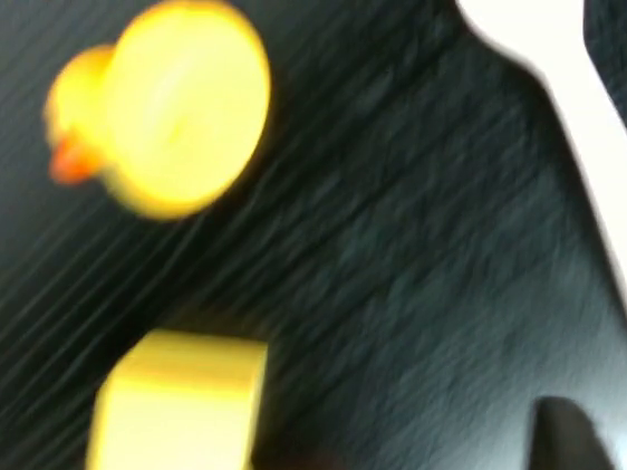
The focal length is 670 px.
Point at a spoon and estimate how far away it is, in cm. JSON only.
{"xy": [625, 223], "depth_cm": 18.9}
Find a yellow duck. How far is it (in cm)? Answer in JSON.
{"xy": [169, 106], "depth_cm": 16.0}
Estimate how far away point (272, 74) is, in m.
0.182
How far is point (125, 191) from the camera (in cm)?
18.7
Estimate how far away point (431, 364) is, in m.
0.195
